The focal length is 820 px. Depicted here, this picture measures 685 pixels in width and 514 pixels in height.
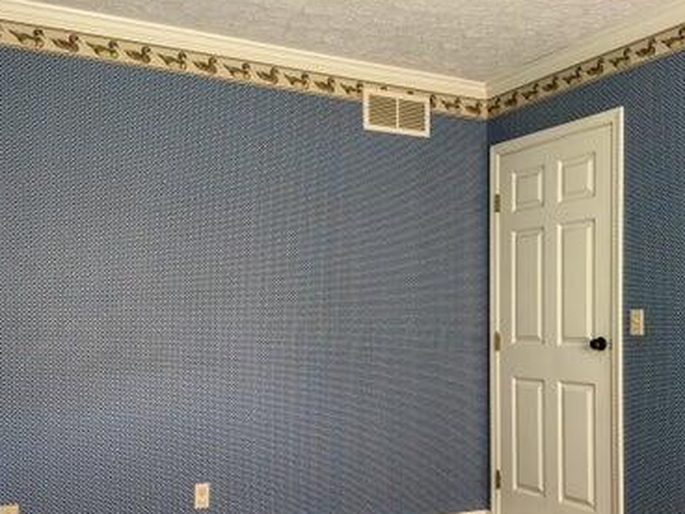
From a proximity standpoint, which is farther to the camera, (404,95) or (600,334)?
(404,95)

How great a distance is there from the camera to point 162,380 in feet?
12.2

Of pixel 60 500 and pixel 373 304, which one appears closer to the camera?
pixel 60 500

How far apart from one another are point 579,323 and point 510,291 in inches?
22.8

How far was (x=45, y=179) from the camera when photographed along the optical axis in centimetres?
358

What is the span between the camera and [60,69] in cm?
365

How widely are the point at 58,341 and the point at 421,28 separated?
2114 mm

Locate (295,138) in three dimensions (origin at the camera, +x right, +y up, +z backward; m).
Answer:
(-0.23, 0.58, -4.17)

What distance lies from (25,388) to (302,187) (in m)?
1.61

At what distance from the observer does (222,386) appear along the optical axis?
12.6 feet

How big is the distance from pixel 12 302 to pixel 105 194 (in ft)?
2.01

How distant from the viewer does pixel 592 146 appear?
3.92 meters

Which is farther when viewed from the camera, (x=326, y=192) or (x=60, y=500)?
(x=326, y=192)

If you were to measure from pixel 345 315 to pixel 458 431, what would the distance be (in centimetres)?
95

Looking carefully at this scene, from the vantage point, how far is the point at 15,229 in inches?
138

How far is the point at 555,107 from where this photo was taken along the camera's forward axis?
4187mm

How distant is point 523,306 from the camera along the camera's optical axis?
4.33 meters

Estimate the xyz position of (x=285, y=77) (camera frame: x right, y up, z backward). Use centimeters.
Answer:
(-28, 88, -417)

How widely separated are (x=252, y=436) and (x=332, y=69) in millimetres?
1884

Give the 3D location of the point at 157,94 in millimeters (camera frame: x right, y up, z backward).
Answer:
(-837, 731, -3844)

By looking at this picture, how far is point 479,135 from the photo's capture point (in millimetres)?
4699
